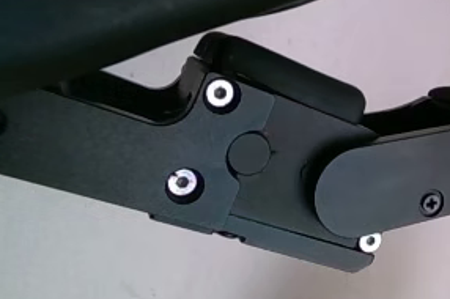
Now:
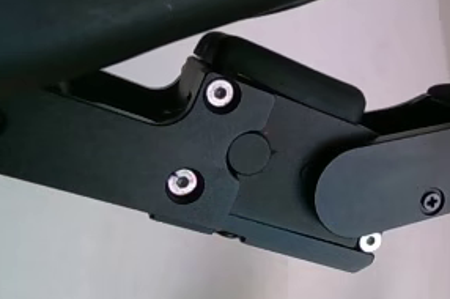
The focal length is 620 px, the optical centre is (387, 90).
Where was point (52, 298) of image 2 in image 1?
[137, 264]
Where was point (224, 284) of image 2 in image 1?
[289, 282]
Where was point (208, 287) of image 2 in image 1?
[275, 282]
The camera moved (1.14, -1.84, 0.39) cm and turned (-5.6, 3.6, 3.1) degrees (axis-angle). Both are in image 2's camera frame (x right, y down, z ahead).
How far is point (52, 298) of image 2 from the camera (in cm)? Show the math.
Match in image 1: (137, 264)
Lens distortion: small
With the camera's turn undone = (137, 264) rotated by (5.6, -3.6, -3.1) degrees = (105, 218)
Disparity in y = 218 − 298 = -80 px
Pixels from centre = 218 − 90 = 128 px
Depth = (focal length × move down − pixels from centre × move ahead) / disparity = (620 × (-1.84) − 128 × 0.39) / (-80) = (-1140.8 − 49.92) / (-80) = -1190.72 / (-80) = 14.9 cm
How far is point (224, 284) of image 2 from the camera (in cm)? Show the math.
Match in image 1: (289, 282)
Lens distortion: small
With the camera's turn undone = (289, 282) rotated by (5.6, -3.6, -3.1) degrees = (260, 225)
Disparity in y = 225 − 284 = -59 px
Pixels from centre = 225 − 90 = 135 px
Depth = (focal length × move down − pixels from centre × move ahead) / disparity = (620 × (-1.84) − 135 × 0.39) / (-59) = (-1140.8 − 52.65) / (-59) = -1193.45 / (-59) = 20.2 cm
